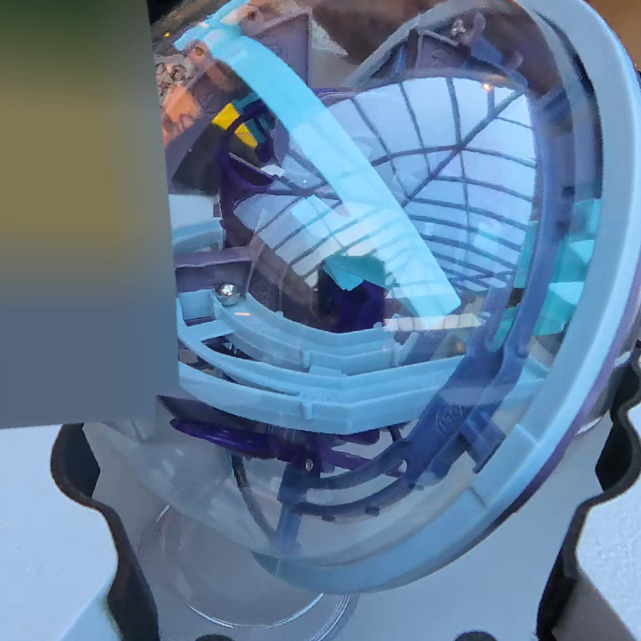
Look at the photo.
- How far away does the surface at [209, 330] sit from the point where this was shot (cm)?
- Approximately 10.9 centimetres
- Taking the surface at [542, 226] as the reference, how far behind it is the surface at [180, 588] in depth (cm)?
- Approximately 13.7 centimetres
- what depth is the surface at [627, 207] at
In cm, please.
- Approximately 9.2 centimetres
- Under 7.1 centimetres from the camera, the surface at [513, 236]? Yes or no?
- No
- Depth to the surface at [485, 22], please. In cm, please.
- Approximately 11.5 centimetres
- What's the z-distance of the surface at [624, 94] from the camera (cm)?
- Approximately 10.1 centimetres
